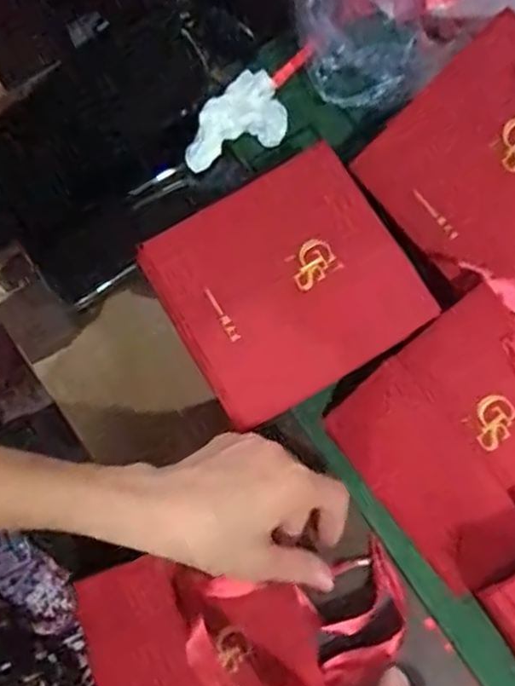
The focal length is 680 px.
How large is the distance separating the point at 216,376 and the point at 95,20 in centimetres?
33.5

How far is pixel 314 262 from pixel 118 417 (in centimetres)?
17.1

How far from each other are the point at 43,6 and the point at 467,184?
36.0 centimetres

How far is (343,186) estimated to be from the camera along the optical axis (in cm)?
44.4

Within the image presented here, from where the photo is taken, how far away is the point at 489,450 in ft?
1.340

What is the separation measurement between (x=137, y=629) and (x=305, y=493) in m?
0.134

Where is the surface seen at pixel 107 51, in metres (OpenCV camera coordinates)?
(-0.130, -0.255, 0.612)

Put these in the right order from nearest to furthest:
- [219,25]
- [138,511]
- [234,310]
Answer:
[138,511] → [234,310] → [219,25]

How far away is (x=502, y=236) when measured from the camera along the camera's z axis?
0.434 metres

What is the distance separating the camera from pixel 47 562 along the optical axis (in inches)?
19.70

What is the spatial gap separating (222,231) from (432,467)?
200 mm

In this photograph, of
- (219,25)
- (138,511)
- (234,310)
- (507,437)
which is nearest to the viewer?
(138,511)

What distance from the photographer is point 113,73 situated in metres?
0.637

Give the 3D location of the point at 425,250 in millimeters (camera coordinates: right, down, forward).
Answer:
(112, -61, 449)

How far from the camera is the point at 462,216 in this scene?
44.2 centimetres

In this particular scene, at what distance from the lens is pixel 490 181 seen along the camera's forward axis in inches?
17.12

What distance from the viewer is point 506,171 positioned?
43.1 cm

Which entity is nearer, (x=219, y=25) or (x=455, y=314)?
(x=455, y=314)

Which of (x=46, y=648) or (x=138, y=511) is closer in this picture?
(x=138, y=511)

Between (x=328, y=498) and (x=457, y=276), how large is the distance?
0.545 feet

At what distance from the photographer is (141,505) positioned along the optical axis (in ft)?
1.162

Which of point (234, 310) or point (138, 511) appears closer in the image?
point (138, 511)

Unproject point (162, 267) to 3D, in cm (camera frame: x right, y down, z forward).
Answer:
(-5.9, -4.7, 43.5)
